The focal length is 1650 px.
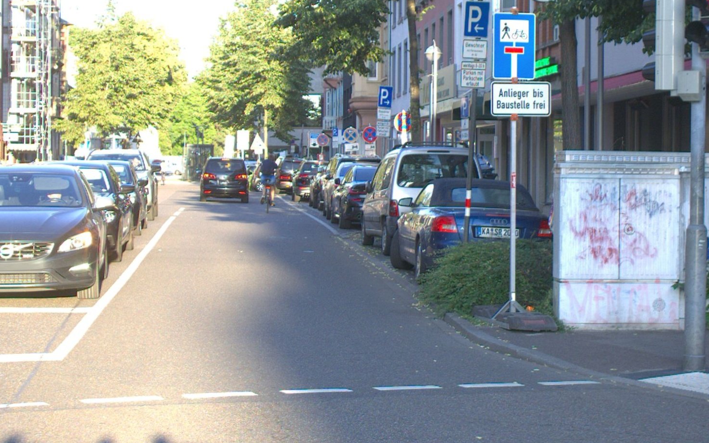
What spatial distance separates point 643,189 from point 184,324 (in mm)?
4385

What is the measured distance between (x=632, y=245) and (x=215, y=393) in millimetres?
5889

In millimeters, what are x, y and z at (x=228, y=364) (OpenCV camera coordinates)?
(-925, 1041, 12118)

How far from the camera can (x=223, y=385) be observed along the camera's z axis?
1102 centimetres

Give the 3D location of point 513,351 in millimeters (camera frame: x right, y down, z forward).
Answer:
(1316, 1072, 13770)

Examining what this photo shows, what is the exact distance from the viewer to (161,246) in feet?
86.6

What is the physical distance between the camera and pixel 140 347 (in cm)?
1311

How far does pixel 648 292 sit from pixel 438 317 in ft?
6.96

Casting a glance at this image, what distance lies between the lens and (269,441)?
354 inches

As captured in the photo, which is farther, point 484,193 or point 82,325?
point 484,193

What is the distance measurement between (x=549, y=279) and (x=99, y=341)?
5286mm

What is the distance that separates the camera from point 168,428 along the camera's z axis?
9.39 metres

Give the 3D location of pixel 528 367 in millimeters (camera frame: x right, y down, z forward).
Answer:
(1312, 1096, 12521)

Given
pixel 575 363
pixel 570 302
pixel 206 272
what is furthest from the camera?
pixel 206 272

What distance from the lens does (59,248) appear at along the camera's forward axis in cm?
1702

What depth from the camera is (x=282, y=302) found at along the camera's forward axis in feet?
57.1

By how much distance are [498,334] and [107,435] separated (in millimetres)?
6265

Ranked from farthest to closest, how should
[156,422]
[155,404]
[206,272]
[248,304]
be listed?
[206,272]
[248,304]
[155,404]
[156,422]

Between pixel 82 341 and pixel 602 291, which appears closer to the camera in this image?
pixel 82 341

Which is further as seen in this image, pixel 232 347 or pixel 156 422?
pixel 232 347

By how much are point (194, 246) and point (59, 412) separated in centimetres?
1691

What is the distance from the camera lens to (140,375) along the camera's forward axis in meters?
11.4

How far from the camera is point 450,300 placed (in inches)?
694
